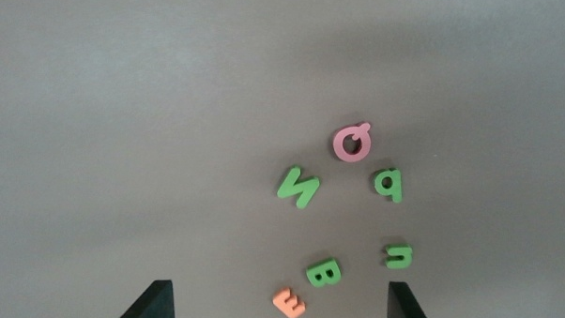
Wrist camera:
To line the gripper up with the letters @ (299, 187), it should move 7 millimeters right and 27 millimeters up.
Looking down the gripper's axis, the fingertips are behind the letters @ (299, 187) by 172 millimeters.
